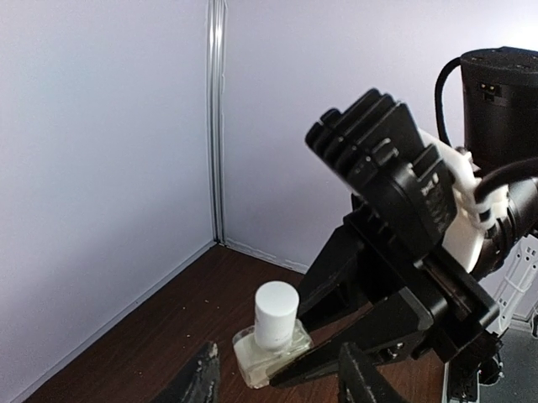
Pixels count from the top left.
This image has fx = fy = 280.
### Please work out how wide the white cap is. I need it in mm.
14 mm

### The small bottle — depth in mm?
104 mm

